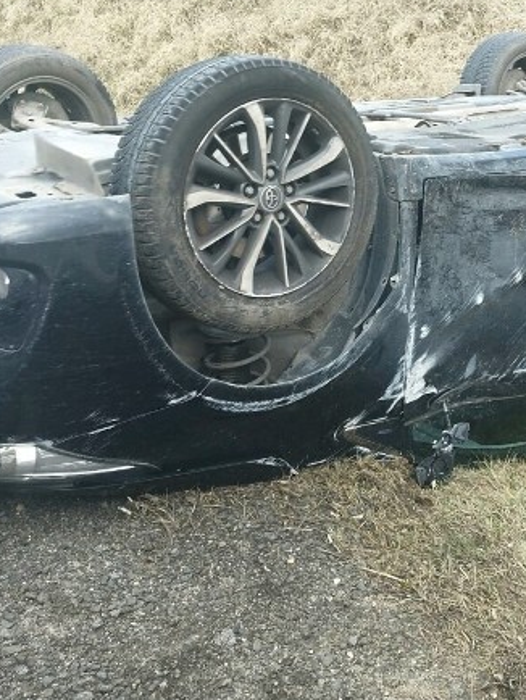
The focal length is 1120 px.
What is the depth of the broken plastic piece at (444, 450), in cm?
326.8
